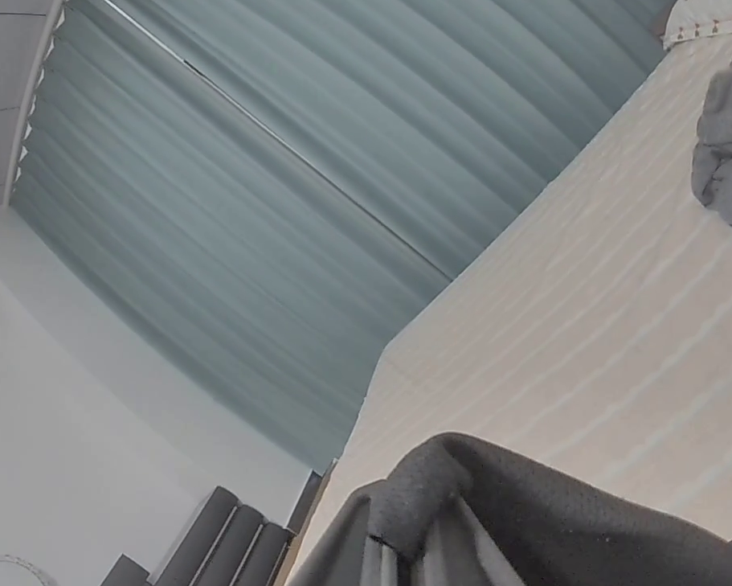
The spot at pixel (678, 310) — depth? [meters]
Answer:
~0.433 meters
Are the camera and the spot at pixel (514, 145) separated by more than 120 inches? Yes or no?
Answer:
no
